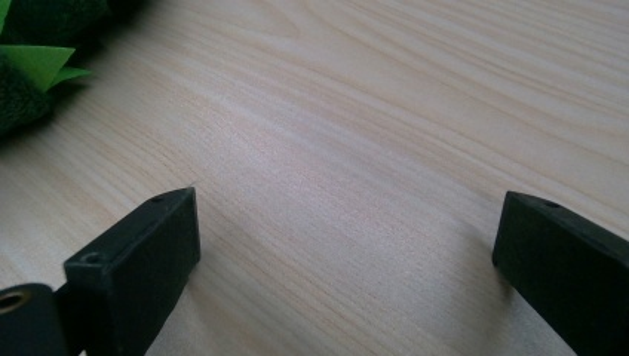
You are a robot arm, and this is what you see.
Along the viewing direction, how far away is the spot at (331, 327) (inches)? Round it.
around 4 in
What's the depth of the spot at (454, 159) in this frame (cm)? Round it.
around 11 cm
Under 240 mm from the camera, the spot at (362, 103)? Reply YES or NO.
YES
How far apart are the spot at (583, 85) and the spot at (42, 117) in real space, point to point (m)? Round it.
around 0.22 m
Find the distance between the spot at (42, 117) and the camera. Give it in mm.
around 125 mm
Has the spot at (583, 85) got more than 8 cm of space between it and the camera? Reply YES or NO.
YES
